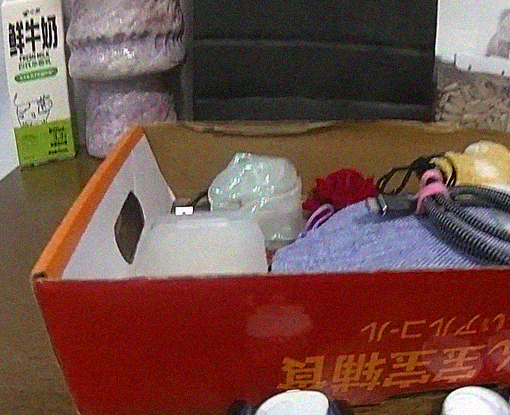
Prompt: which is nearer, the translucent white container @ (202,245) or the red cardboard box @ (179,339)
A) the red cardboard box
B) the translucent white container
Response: A)

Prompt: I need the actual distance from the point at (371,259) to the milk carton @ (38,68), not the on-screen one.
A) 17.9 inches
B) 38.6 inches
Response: A)

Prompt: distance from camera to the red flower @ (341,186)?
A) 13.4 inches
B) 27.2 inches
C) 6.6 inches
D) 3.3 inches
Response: A)

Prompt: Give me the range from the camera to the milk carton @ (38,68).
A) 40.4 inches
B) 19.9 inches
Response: B)

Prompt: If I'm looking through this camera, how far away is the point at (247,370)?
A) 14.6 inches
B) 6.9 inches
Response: B)

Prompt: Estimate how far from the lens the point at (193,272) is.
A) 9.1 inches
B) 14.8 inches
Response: A)

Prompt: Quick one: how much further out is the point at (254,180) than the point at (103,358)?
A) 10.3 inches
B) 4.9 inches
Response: B)

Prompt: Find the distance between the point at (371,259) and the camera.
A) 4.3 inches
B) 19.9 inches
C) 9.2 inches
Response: C)

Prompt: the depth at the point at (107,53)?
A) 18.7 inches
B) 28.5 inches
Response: A)

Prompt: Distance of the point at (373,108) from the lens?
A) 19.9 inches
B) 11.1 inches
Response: A)

